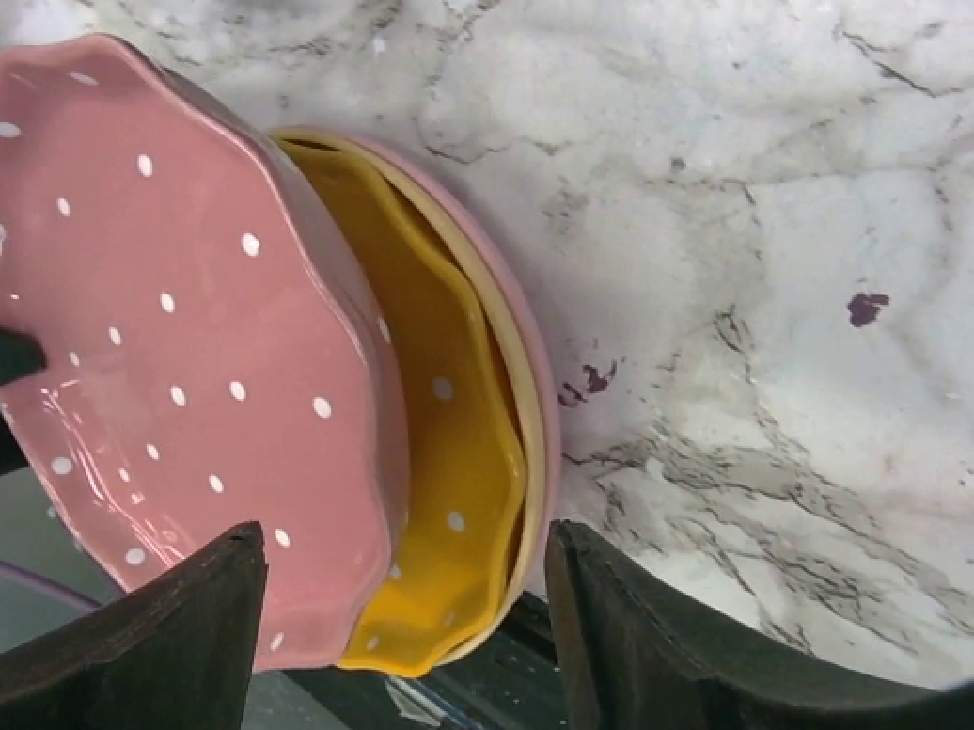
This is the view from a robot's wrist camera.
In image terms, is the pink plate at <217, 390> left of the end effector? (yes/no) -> yes
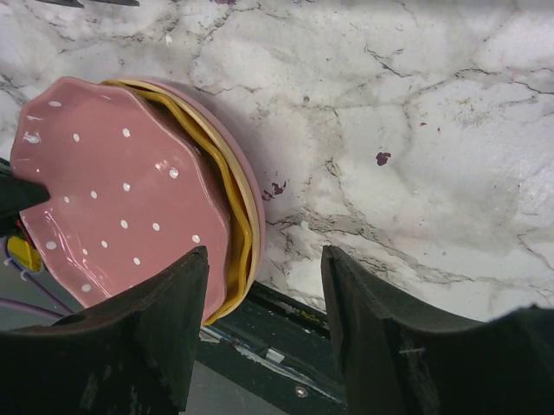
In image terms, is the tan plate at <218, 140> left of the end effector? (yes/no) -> yes
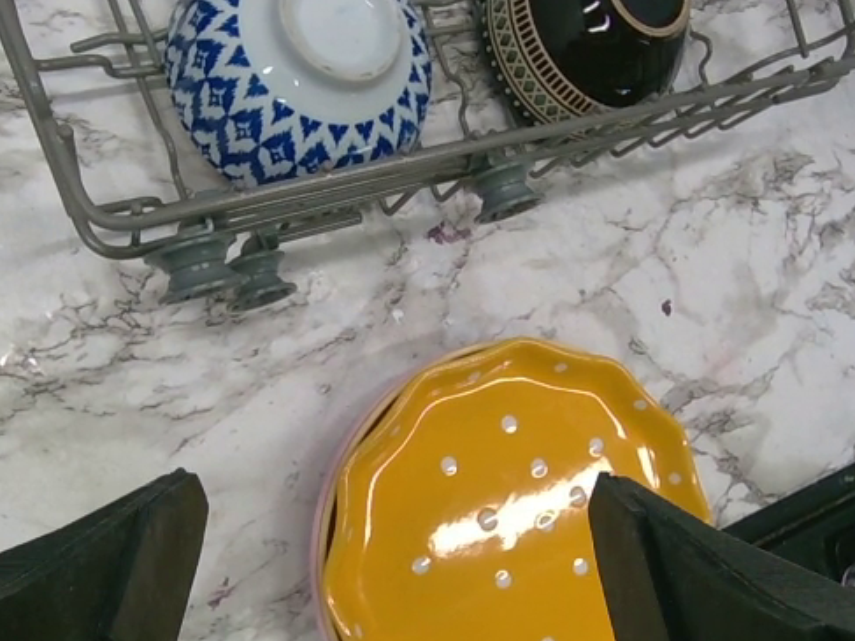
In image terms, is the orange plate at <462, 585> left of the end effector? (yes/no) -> no
